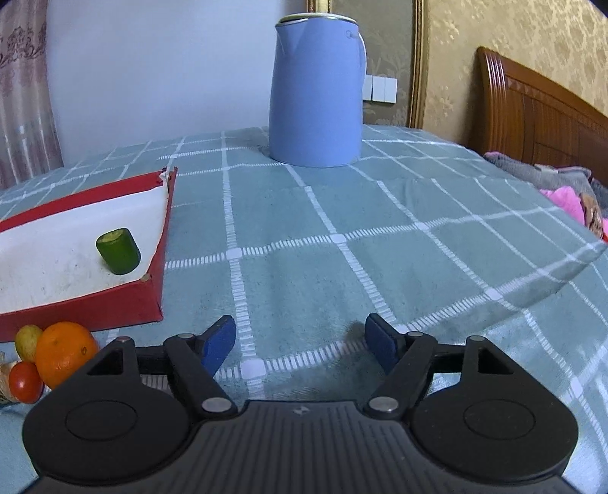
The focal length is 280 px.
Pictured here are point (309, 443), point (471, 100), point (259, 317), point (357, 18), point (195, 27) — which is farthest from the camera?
point (471, 100)

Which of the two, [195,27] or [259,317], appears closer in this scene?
[259,317]

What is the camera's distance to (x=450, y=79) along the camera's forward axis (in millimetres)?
789

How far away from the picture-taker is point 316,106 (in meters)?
0.349

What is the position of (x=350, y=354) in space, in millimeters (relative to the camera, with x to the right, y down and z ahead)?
(27, 55, 148)

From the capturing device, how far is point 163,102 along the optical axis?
0.905 metres

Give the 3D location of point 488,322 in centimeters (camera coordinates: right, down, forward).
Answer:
(12.5, 4.6, 15.6)

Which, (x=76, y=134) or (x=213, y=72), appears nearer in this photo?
(x=213, y=72)

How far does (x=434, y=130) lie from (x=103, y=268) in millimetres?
1083

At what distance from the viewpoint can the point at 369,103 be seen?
839 mm

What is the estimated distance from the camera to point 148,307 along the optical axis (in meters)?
0.158

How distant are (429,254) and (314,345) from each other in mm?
134

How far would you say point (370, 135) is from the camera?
57.1 centimetres

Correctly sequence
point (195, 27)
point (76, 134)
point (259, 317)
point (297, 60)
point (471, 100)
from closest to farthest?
point (259, 317) < point (297, 60) < point (195, 27) < point (471, 100) < point (76, 134)

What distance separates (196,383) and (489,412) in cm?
7.1

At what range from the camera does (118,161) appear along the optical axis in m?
0.460

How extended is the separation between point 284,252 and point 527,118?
1.138m

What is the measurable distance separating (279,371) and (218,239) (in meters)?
0.138

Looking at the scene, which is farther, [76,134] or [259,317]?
[76,134]

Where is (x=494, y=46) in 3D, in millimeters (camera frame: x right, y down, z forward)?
(746, -797, 676)

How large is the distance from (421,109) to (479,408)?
1023mm

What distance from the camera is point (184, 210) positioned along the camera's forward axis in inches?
11.18

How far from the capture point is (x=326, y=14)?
0.919 ft
